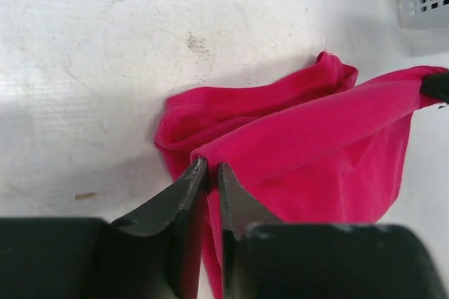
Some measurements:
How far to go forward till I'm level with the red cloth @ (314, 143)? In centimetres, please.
about 3.5 centimeters
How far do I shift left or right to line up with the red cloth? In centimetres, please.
right: 6.4 centimeters
